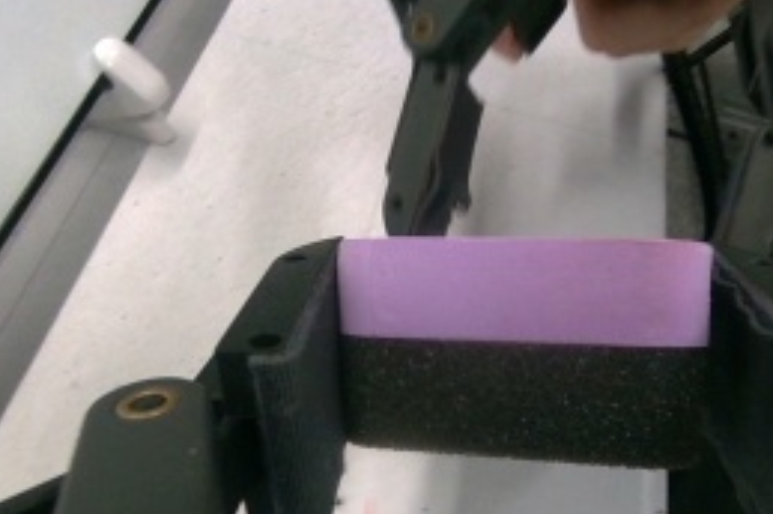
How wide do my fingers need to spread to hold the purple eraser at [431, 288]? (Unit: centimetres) Around 1.5 centimeters
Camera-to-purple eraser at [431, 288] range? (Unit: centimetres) Around 9.7 centimeters
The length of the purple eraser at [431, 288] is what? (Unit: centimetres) Around 5.5 centimeters
